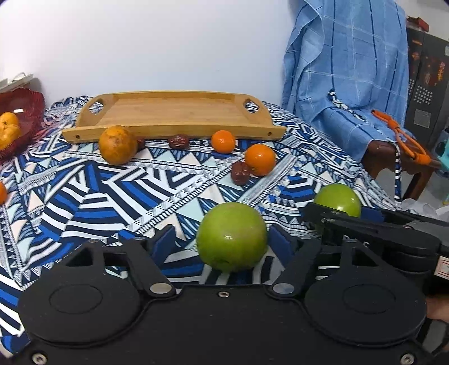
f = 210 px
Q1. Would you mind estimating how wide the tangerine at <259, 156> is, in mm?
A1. About 35 mm

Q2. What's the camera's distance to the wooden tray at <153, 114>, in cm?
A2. About 38.1 cm

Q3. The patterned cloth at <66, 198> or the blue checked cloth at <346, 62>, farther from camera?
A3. The blue checked cloth

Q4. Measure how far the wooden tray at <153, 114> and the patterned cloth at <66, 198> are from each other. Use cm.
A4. About 24.4 cm

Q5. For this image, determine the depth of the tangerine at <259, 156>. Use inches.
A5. About 9.8 in

